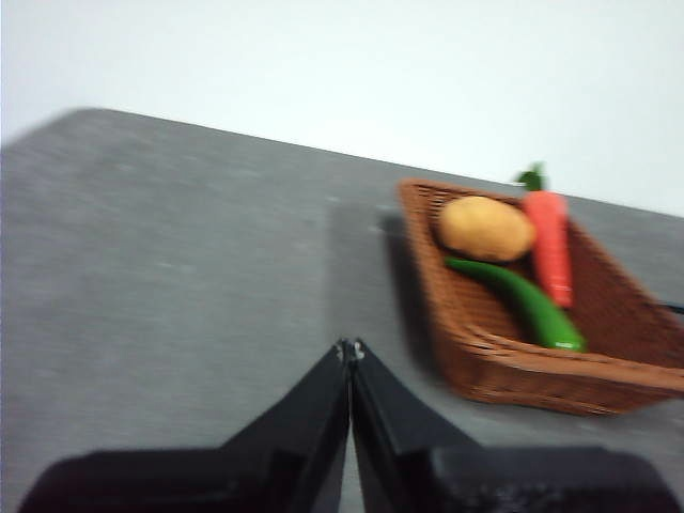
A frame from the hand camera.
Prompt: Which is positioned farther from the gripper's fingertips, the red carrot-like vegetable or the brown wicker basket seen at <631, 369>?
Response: The red carrot-like vegetable.

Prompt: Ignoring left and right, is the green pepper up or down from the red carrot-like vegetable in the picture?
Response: Down.

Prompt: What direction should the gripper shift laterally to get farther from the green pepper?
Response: Left.

